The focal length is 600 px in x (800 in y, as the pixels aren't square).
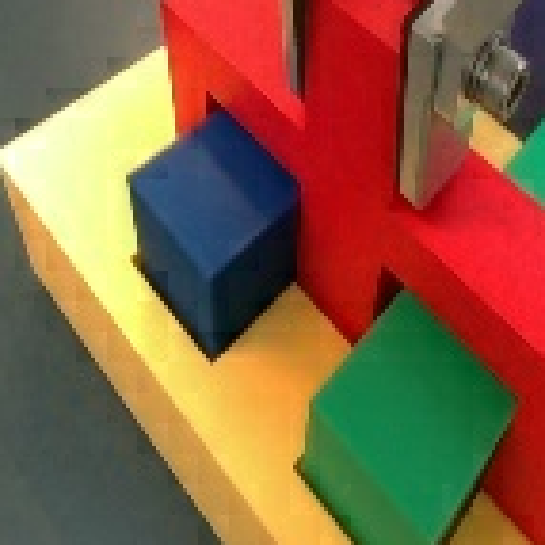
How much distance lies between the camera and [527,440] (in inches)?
5.44

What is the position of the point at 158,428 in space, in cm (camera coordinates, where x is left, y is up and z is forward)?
(3.7, -3.8, 20.2)

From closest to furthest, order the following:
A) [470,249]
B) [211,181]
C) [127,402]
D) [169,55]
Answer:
[470,249]
[211,181]
[169,55]
[127,402]

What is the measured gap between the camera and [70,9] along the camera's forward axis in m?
0.338

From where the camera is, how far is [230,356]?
0.178 metres

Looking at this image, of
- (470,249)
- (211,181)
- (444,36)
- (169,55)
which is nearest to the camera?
(444,36)

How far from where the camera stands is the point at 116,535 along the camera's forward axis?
0.208 m

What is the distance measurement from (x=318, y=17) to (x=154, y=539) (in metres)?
0.143

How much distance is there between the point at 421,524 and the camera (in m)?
0.129

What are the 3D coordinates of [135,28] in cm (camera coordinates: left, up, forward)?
(7.5, 10.1, 33.3)

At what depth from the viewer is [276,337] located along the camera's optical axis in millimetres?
182

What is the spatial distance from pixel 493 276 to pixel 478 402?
0.080ft

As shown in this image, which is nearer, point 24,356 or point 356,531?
point 356,531

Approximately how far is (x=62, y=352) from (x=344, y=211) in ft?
0.439

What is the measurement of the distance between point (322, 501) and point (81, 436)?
10.3cm

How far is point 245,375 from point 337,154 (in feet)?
0.188

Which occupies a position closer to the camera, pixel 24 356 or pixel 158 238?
pixel 158 238

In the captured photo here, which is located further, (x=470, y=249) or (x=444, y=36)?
(x=470, y=249)

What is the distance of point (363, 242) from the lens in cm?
15.6

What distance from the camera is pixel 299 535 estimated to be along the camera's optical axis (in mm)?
155

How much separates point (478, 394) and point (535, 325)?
2.2 cm

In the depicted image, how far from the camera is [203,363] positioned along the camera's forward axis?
0.177 m

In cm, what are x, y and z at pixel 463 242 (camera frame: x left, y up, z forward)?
(-4.6, 0.5, 13.8)
